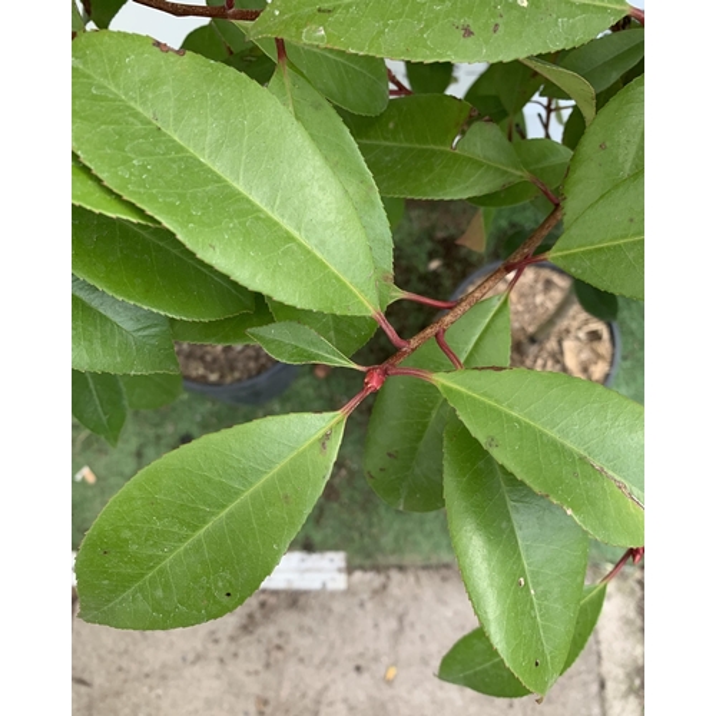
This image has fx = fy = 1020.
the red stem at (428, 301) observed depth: 35.3 cm.
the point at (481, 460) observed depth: 34.4 cm.
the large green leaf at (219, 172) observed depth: 28.8 cm.
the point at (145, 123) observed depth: 27.9 cm.
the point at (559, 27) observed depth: 29.8 cm.
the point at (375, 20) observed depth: 28.8 cm.
